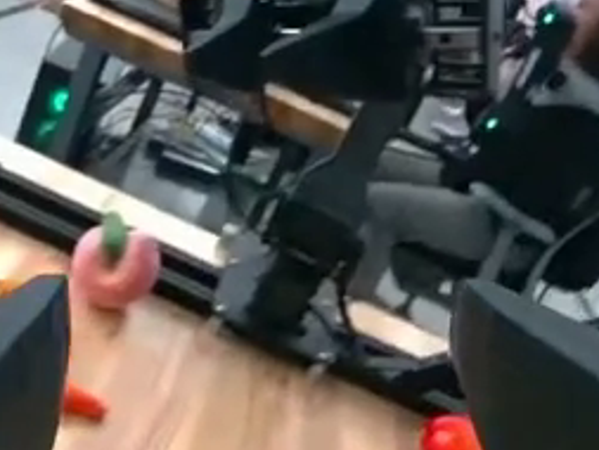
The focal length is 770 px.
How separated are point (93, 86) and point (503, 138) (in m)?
1.044

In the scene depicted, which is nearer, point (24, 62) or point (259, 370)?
point (259, 370)

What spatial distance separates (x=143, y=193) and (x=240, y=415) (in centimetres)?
209.5

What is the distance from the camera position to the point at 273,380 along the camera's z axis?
70.3cm

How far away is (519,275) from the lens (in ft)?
7.097

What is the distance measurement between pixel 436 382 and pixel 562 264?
1587mm

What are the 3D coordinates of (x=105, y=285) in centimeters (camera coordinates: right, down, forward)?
(-16.9, 5.2, 65.4)

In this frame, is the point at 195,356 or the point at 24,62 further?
the point at 24,62

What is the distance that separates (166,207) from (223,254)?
181.9 centimetres

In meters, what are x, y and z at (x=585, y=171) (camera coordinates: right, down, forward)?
(0.712, -0.137, 2.020)

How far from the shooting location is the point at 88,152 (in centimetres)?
237.0

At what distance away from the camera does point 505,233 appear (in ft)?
6.889

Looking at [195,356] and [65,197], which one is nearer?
[195,356]

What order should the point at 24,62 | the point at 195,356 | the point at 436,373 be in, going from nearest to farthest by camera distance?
the point at 195,356 < the point at 436,373 < the point at 24,62

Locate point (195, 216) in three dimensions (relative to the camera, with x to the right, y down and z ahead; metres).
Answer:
(-0.368, -0.030, 2.650)

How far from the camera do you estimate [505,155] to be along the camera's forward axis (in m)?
2.008

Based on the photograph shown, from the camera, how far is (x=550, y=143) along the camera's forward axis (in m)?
1.969

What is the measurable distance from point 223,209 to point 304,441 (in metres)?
2.164

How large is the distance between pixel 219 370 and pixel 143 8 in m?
1.378

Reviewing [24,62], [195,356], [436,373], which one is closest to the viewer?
[195,356]

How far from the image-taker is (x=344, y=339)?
0.770 m

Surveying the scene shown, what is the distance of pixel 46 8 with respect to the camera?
15.180 feet

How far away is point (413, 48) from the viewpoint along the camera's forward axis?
0.427m
